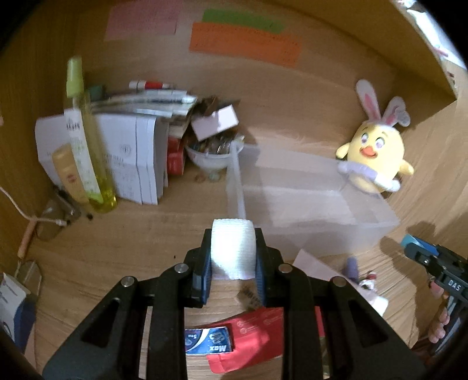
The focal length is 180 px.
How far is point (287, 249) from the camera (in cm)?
18.6
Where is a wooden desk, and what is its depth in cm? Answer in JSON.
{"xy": [117, 248], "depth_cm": 18.4}
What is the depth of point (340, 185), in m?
0.340
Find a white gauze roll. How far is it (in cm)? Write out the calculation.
Pixel: (232, 248)
Edges: (210, 249), (256, 249)
Size in the image = 256 - 210 = 46 px
Actual size ≈ 2.5 cm
Distance = focal length × actual size / size in the image = 180 × 2.5 / 46 = 9.8 cm
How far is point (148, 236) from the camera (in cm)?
21.0
